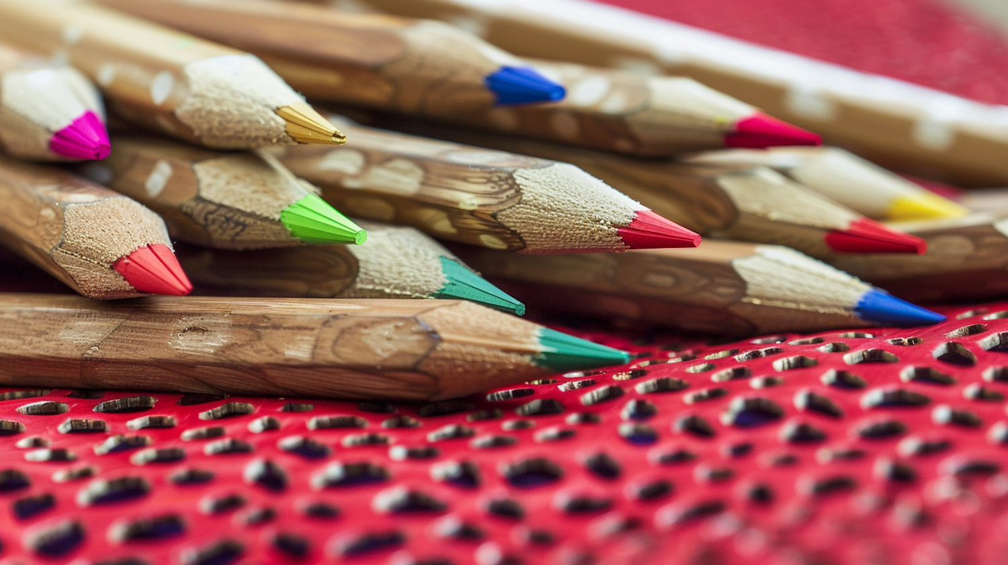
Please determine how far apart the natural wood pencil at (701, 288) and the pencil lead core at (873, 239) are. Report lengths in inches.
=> 0.8 inches
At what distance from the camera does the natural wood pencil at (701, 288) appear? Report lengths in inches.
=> 4.7 inches
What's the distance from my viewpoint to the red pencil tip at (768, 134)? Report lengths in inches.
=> 4.8 inches
